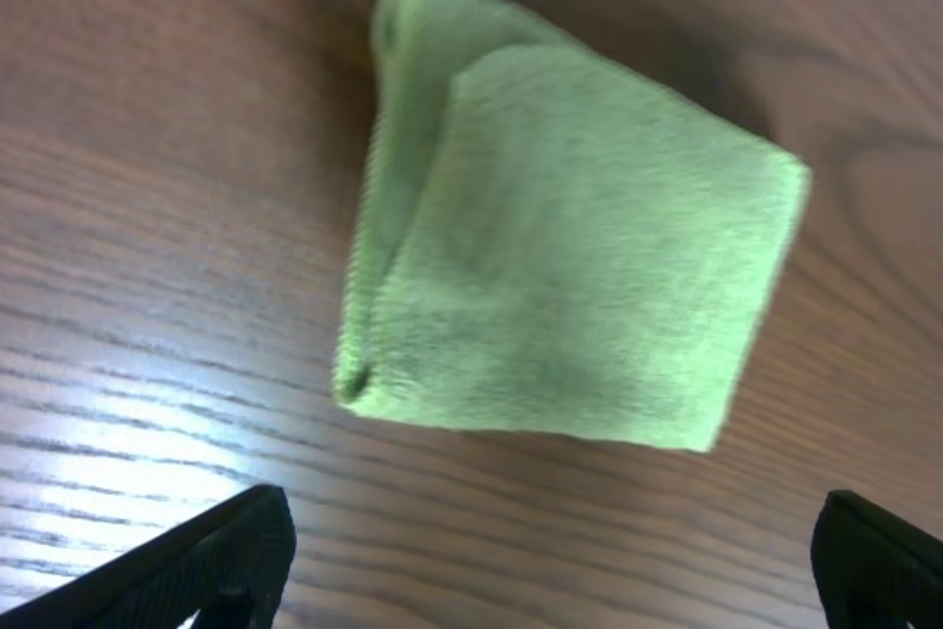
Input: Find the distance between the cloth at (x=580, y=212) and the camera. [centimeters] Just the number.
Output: 17.5
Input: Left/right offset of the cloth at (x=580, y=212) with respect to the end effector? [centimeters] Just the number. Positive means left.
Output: -1.1
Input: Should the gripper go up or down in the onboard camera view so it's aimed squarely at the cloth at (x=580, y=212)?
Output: up
